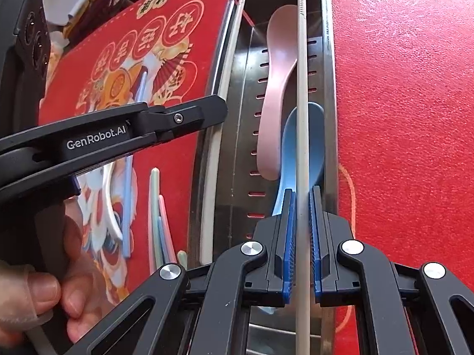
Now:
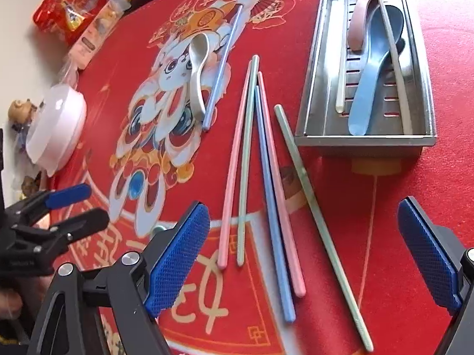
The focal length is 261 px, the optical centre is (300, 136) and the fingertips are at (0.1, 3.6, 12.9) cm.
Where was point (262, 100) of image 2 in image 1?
[166, 240]
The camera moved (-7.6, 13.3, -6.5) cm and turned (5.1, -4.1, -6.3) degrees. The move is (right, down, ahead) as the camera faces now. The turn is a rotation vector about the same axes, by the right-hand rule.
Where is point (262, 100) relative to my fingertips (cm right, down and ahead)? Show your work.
Same point in image 1: (166, 240)
Lens distortion: too large to triangulate
Depth by eye ≈ 26.0 cm
Right of the camera = (x − centre x) × depth ÷ focal length = (262 − 300) × 26.0 ÷ 261 = -3.8 cm
Down from the camera = (y − centre y) × depth ÷ focal length = (100 − 136) × 26.0 ÷ 261 = -3.6 cm
Offset = (right, down, depth) − fingertips = (-3.8, -3.6, 26.0) − (0.1, 3.6, 12.9) = (-3.9, -7.2, 13.1) cm
Between the fingers? no
